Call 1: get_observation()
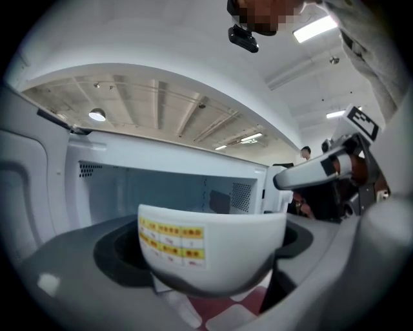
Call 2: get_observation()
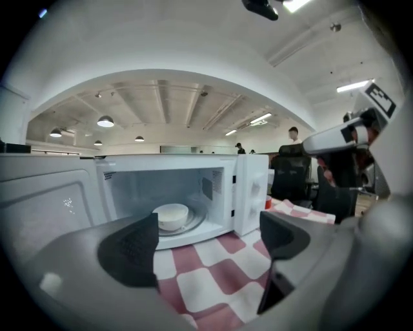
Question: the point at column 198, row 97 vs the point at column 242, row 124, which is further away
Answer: point at column 242, row 124

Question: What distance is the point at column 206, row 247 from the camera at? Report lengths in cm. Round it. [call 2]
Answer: 25

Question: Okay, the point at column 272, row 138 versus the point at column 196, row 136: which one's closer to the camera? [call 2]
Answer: point at column 272, row 138

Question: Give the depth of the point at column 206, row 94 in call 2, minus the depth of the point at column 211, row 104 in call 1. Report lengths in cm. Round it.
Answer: -83

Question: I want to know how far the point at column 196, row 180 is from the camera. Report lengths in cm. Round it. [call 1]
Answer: 45

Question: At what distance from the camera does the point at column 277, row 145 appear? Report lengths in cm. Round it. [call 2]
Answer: 484

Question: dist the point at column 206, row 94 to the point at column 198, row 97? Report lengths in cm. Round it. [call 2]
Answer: 134

